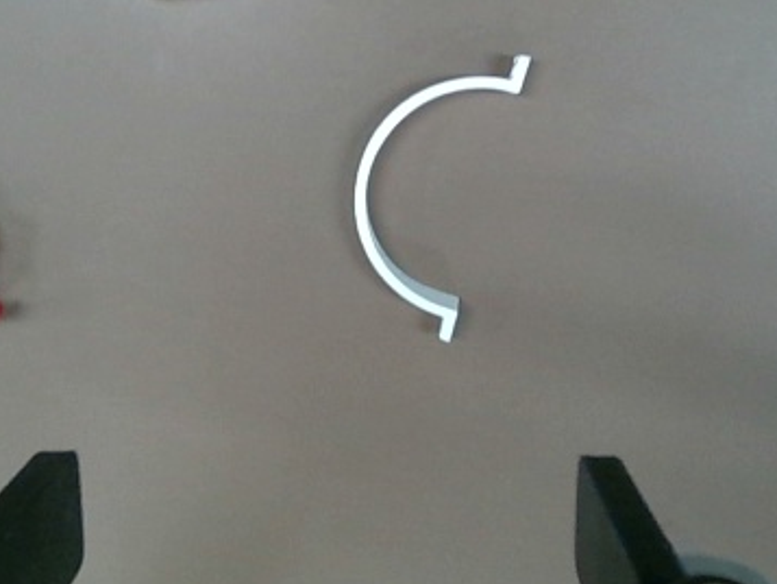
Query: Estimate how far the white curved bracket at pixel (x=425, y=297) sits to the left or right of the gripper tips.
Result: Right 40 millimeters.
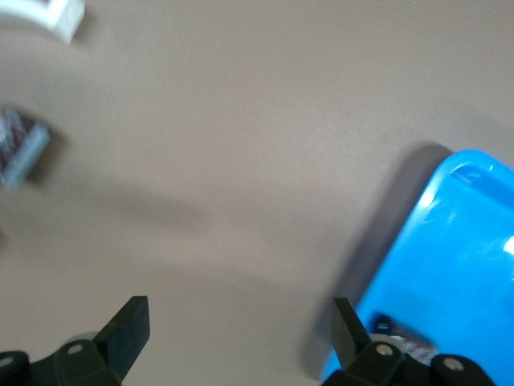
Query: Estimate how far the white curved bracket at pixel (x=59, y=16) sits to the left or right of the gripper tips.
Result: Left 116 millimeters.
